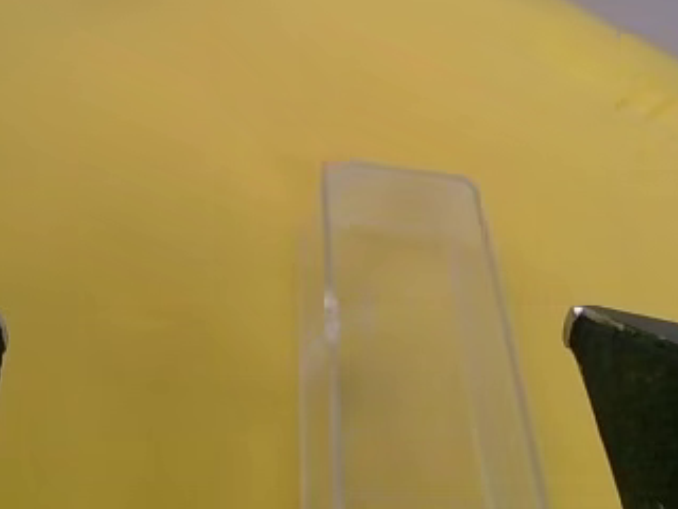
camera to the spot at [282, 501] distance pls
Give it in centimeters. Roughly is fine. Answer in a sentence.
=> The depth of the spot at [282, 501] is 14 cm.
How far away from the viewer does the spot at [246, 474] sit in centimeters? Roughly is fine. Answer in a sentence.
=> The estimated depth of the spot at [246, 474] from the camera is 14 cm.
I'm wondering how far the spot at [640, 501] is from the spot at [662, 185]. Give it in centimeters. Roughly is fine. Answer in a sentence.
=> The direct distance between the spot at [662, 185] and the spot at [640, 501] works out to 17 cm.
